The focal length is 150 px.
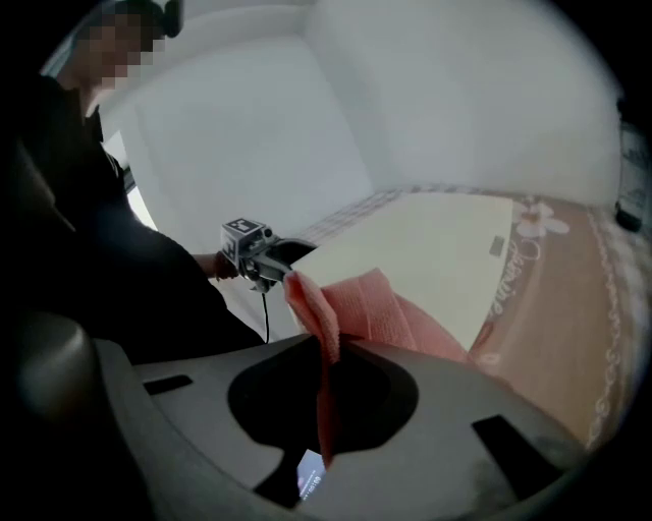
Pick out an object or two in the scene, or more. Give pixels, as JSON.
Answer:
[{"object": "cloth", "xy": [378, 311]}]

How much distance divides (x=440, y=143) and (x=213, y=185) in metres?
0.902

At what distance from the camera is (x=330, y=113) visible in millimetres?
626

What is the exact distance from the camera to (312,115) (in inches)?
23.66

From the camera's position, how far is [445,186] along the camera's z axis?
45.5 centimetres

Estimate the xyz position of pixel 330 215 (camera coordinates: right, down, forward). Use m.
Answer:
(0.016, -0.205, 0.740)

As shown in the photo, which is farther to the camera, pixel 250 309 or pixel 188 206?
pixel 250 309

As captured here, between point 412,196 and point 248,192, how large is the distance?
63.7cm

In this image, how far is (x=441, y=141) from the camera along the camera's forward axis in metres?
0.377

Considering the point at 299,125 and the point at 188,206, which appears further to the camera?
the point at 299,125

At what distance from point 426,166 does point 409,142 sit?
0.386ft

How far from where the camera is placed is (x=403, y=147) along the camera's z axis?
516 millimetres

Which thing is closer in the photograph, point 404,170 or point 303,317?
point 303,317

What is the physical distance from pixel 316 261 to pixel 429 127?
60.4 centimetres

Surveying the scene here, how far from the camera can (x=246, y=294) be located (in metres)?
0.679

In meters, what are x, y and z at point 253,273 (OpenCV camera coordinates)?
(-0.141, 0.031, 0.274)

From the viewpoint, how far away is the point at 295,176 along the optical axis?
664mm

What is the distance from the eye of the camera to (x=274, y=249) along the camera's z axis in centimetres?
30.1
